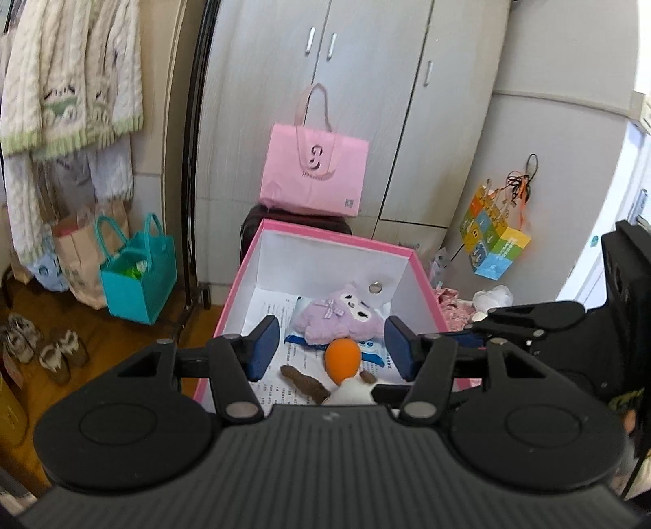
Relative to the camera, the purple plush sits at a depth of thirty-five centimetres.
The longest visible dimension of the purple plush is ten centimetres.
The estimated depth of the pink paper bag from the camera is ninety-four centimetres.
